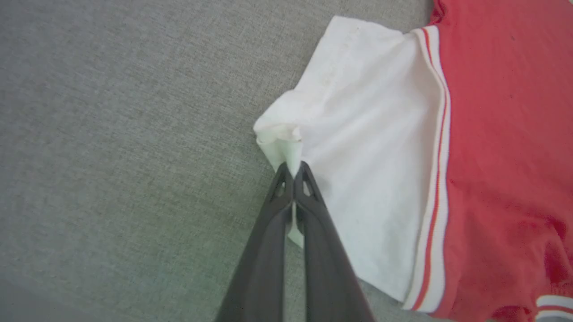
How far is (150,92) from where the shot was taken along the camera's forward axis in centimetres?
10.5

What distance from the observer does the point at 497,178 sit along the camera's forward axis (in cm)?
12.4

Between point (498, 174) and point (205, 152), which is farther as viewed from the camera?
point (498, 174)

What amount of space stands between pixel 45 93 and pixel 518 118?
0.282 meters

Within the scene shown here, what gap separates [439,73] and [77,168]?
0.641 feet

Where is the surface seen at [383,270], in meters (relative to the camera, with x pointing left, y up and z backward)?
(-0.048, -0.059, -0.106)

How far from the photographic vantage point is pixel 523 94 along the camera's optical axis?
0.154 m

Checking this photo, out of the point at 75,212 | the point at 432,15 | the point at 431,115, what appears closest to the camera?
the point at 75,212

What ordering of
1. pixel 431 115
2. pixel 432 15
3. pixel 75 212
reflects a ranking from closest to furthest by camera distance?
pixel 75 212 → pixel 431 115 → pixel 432 15

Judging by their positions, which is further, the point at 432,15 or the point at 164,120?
the point at 432,15

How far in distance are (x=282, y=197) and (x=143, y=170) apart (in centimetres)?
6.8

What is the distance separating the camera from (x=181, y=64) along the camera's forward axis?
11.0 cm

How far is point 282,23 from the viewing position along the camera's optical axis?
12.6 centimetres

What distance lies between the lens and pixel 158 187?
0.100 meters

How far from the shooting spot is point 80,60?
102mm

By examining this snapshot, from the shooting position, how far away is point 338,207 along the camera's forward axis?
107 millimetres

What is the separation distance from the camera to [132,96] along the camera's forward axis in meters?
0.104

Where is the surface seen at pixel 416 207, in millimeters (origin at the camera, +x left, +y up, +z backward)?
(-68, -30, -113)

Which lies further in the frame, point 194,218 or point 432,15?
point 432,15

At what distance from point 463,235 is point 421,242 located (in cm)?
3.0

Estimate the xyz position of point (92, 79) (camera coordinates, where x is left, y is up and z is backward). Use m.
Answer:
(0.094, 0.035, -0.102)

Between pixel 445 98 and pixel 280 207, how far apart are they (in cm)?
11.4

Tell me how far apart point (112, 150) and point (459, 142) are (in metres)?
0.183
